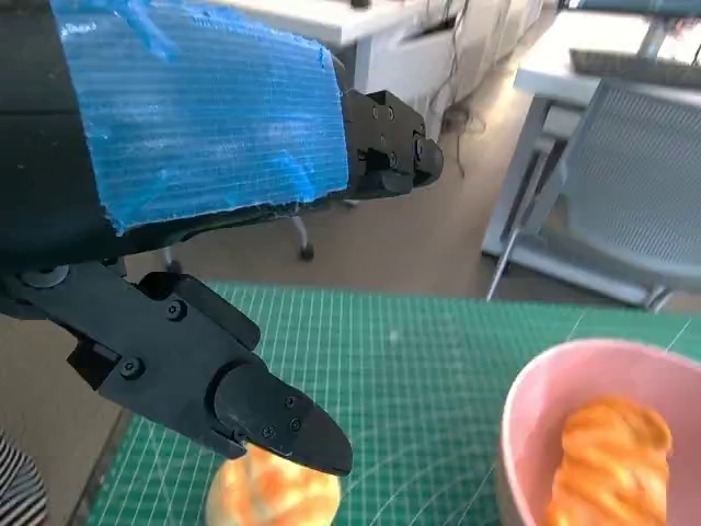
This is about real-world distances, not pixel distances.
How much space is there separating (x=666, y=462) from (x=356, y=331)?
0.248 metres

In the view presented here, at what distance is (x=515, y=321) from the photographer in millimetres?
438

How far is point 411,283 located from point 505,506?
1144 millimetres

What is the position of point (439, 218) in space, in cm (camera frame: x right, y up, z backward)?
(35.0, 18.2, -166.0)

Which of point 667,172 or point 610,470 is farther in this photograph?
point 667,172

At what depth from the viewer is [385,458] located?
1.039 ft

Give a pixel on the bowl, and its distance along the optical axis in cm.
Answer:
(525, 429), 28.5 cm

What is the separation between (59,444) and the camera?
0.901 m

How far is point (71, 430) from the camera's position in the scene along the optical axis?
92.7cm

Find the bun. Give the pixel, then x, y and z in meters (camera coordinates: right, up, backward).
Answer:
(275,493), at (-0.042, -0.129, -0.242)

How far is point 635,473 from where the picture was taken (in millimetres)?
259

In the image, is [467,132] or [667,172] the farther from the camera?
[467,132]

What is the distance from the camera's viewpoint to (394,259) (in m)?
1.440

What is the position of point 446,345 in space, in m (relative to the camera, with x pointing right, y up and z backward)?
(0.092, -0.076, -0.407)

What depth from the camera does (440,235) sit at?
1575mm

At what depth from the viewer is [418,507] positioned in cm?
29.2

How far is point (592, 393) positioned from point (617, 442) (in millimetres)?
35

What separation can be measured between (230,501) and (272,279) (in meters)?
1.079

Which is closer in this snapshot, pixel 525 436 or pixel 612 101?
pixel 525 436
